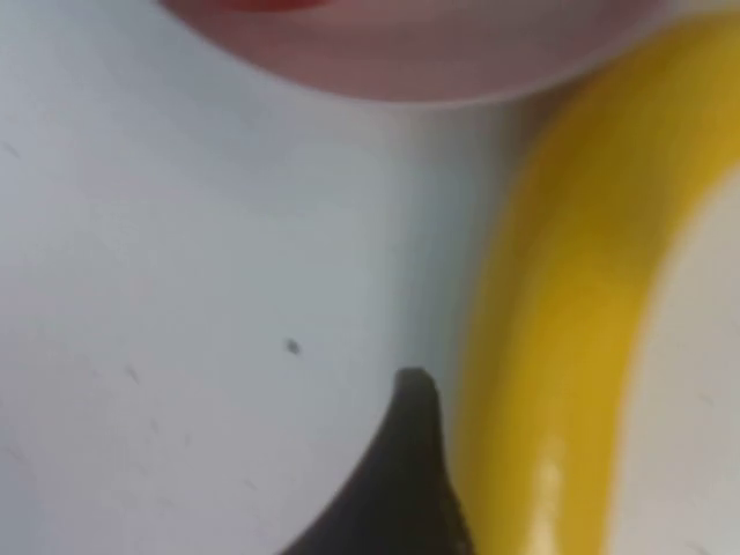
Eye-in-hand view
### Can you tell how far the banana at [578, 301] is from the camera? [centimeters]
15 cm.

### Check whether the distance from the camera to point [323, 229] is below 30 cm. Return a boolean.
True

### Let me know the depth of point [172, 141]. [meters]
Its depth is about 0.20 m.

